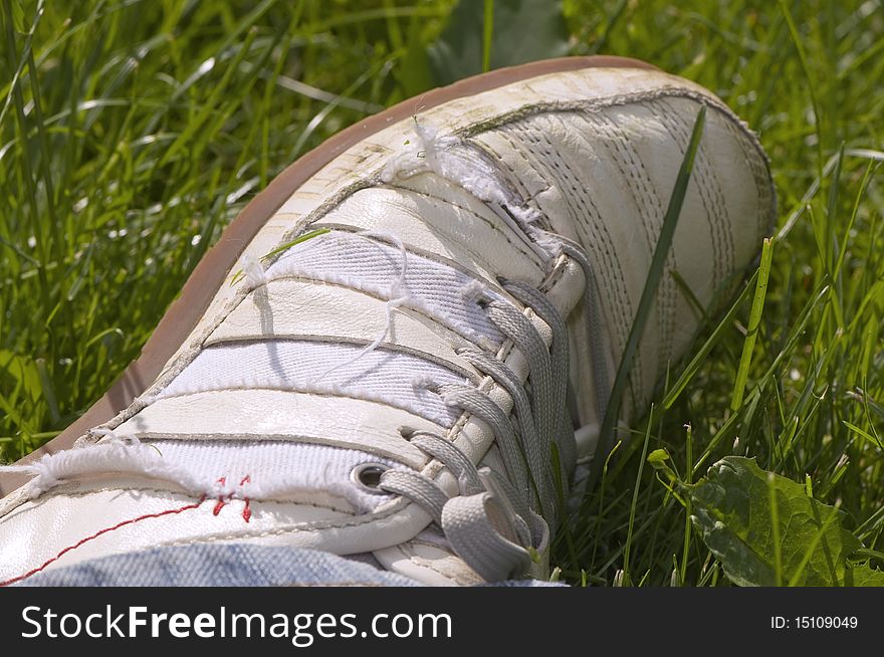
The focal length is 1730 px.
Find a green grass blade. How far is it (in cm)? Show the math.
Location: (649, 295)
Edges: (592, 482), (703, 105)
Size in the image = √((703 − 592)² + (482 − 105)²) = 393 px
Real size ≈ 11.0 cm
Distance from the camera = focal length × real size ÷ size in the image = 1730 × 11.0 ÷ 393 = 48.4 cm
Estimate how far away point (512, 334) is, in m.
0.465
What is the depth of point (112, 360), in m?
0.500
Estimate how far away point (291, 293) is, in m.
0.468
